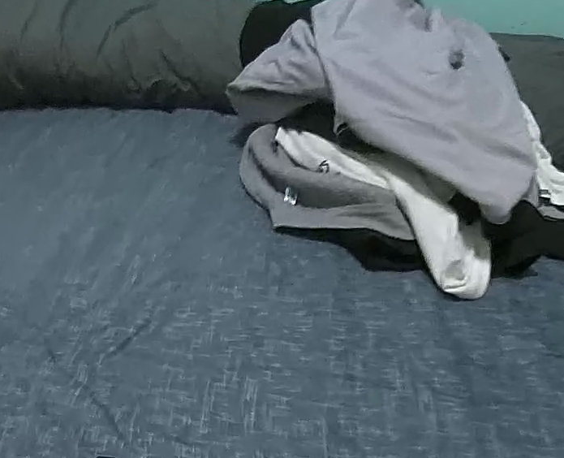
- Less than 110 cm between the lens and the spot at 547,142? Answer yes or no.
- Yes
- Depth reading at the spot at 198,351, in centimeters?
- 39 cm
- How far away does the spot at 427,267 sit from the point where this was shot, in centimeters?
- 52 cm
